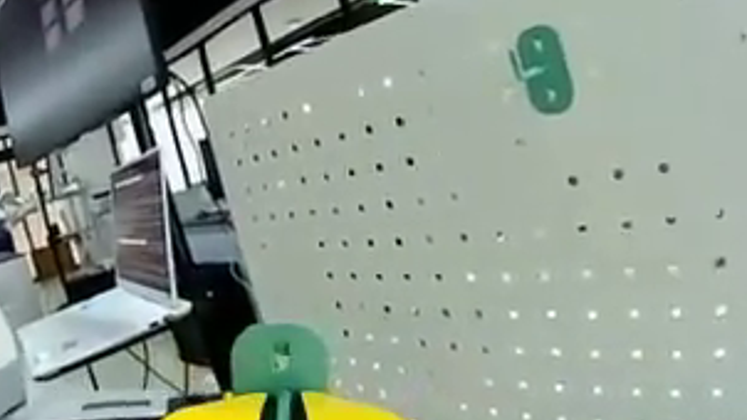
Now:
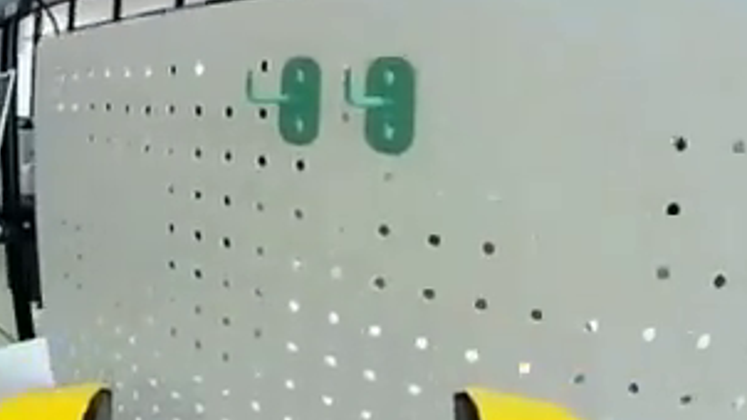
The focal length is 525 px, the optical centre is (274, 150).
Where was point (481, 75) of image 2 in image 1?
out of view
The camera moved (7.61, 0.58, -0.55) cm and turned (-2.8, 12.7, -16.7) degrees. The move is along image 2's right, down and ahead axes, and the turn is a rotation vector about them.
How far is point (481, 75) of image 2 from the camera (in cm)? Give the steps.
In image 1: out of view, so can't triangulate
Depth by eye ≈ 20.8 cm
